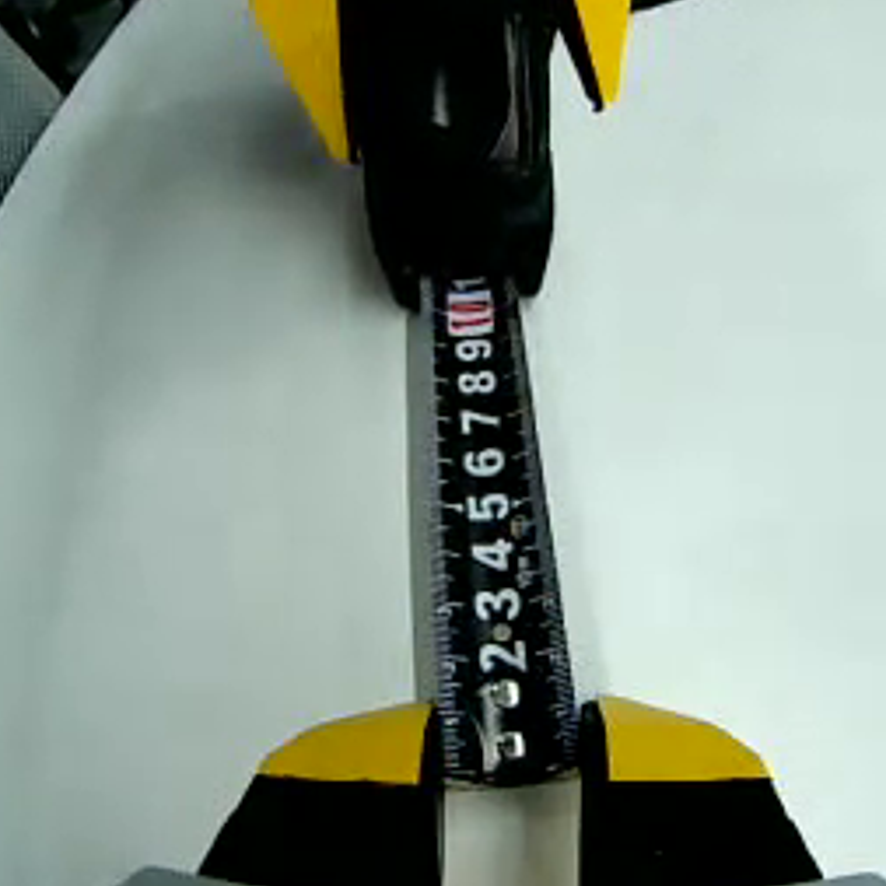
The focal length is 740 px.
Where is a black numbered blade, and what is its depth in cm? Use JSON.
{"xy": [502, 691], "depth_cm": 11.5}
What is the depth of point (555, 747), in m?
0.108
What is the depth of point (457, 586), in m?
0.129
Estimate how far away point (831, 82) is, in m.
0.255
